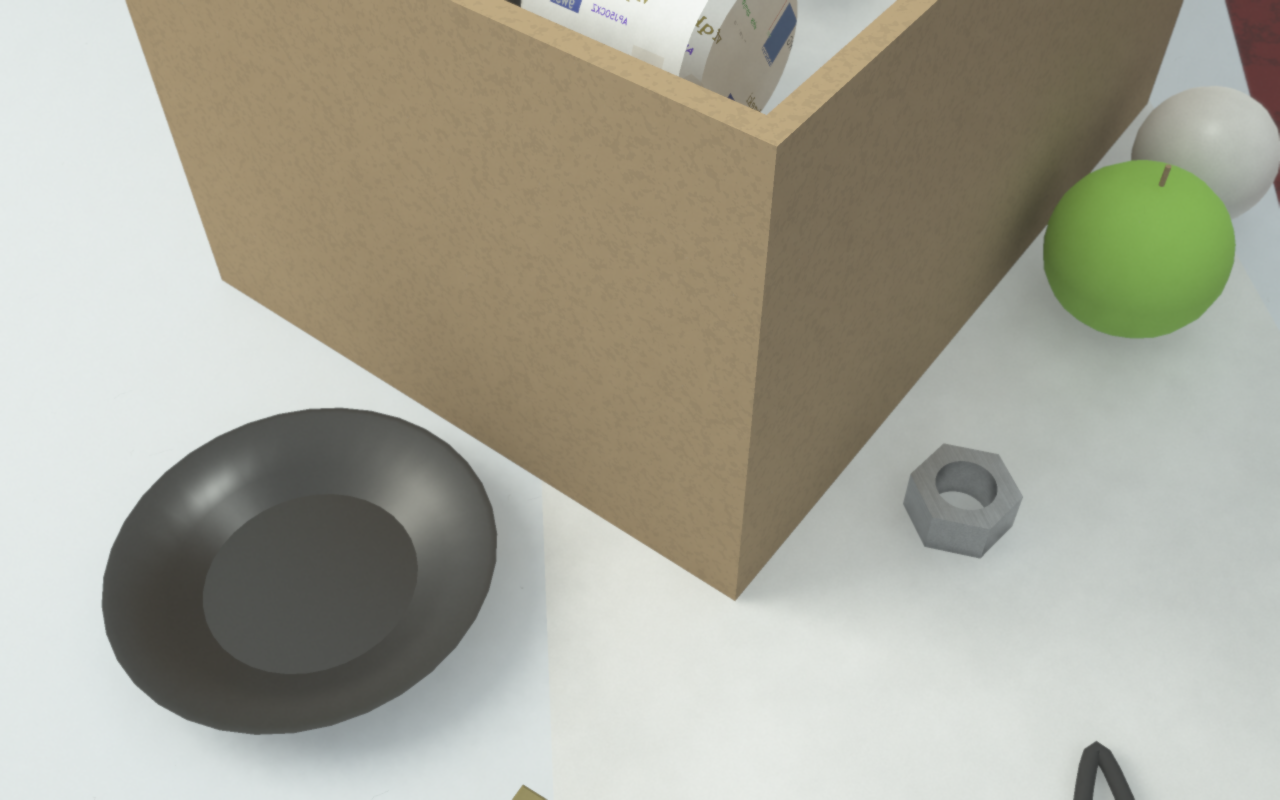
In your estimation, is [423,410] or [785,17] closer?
[785,17]

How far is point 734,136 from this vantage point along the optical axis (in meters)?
0.34

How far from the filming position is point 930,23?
1.261ft

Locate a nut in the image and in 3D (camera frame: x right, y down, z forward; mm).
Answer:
(971, 481), at (136, 33, 528)

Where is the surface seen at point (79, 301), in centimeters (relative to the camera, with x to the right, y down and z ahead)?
(-26.7, -4.7, 61.4)

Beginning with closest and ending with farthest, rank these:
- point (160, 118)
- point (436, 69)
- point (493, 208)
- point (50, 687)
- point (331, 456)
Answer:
point (436, 69)
point (493, 208)
point (50, 687)
point (331, 456)
point (160, 118)

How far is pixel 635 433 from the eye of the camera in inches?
18.50

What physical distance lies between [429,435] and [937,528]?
208 mm

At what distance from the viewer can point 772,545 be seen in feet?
1.67

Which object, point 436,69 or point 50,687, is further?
point 50,687

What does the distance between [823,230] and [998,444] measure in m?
0.20

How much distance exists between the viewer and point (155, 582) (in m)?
0.49

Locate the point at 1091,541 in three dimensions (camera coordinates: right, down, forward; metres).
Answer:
(0.182, 0.057, 0.519)

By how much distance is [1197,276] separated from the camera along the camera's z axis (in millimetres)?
543

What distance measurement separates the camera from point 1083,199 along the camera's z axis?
560 millimetres

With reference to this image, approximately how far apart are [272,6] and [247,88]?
2.14 inches

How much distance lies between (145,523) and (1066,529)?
0.37 meters

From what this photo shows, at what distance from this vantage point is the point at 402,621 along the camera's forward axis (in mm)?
492
